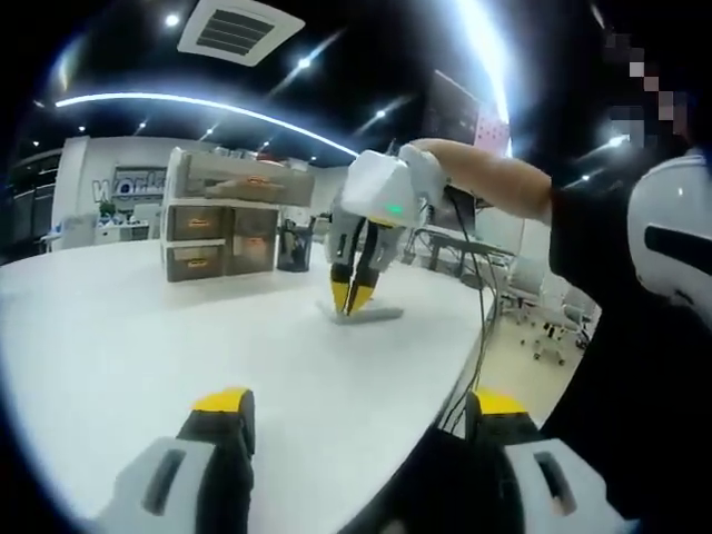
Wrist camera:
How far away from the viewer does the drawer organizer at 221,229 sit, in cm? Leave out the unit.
36.0

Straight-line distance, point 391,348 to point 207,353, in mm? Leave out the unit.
195

